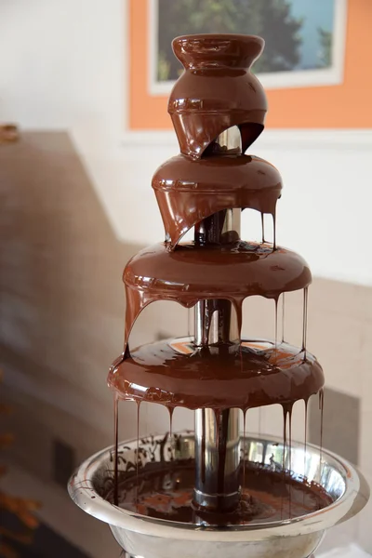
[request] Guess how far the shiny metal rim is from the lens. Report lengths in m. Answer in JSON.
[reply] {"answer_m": 1.25}
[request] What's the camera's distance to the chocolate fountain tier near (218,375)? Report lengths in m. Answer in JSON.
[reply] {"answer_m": 1.30}
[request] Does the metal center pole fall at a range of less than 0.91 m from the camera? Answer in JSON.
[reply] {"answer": false}
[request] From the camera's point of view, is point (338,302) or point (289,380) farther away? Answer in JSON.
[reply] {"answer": "point (338,302)"}
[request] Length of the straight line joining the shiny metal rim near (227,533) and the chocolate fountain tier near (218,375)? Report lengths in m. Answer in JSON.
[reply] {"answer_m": 0.18}
